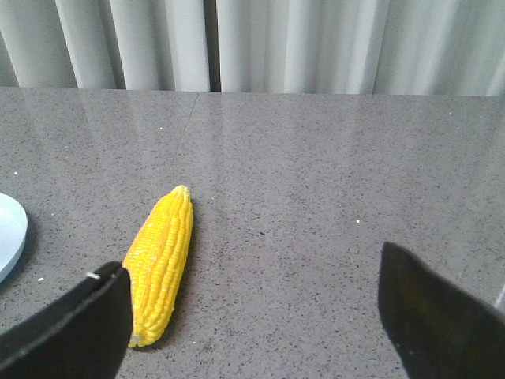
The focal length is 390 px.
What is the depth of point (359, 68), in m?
0.679
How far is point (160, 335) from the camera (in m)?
0.301
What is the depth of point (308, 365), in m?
0.297
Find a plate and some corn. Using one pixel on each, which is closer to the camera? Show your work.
Plate: pixel (13, 216), depth ≈ 40.6 cm
Corn: pixel (155, 260), depth ≈ 31.8 cm
Comparison: 31.8 < 40.6
Answer: corn
